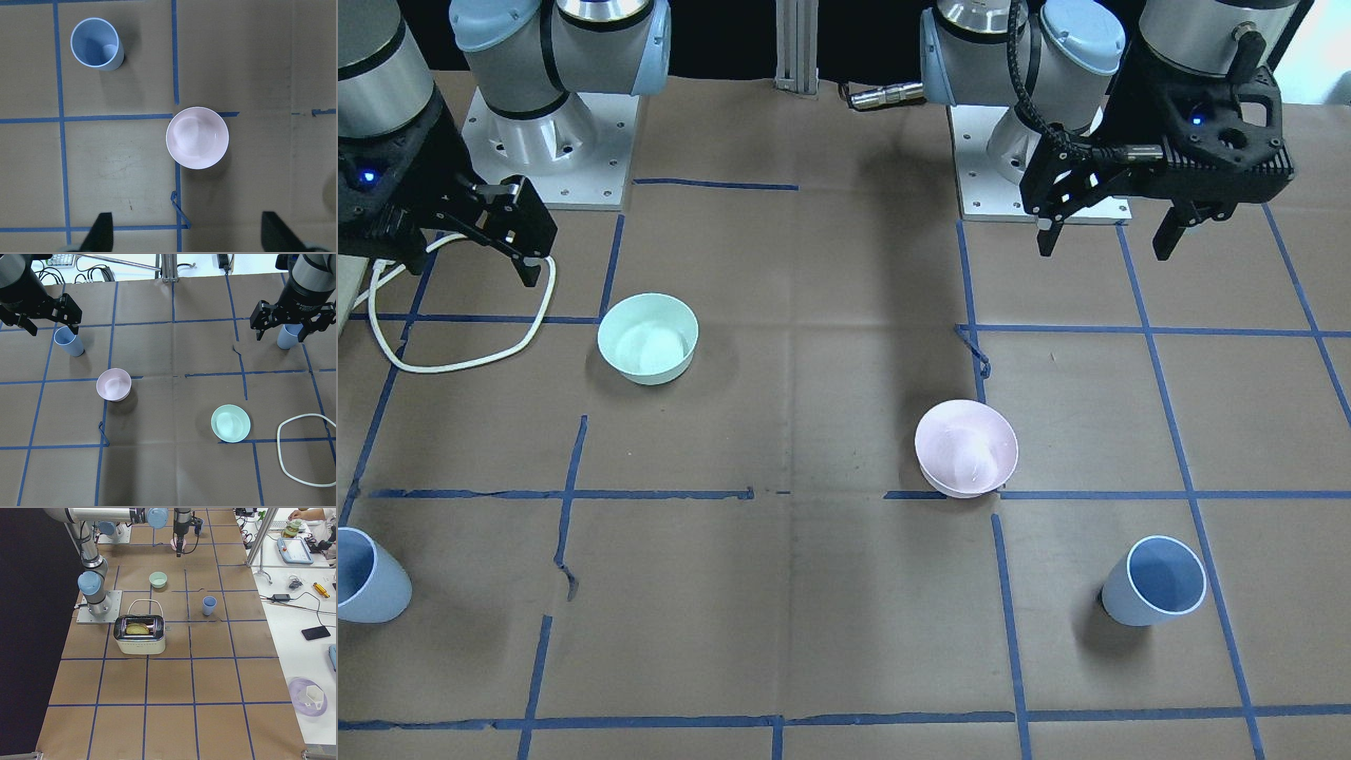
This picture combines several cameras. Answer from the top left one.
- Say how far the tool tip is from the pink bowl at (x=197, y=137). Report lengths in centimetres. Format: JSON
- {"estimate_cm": 35.2}
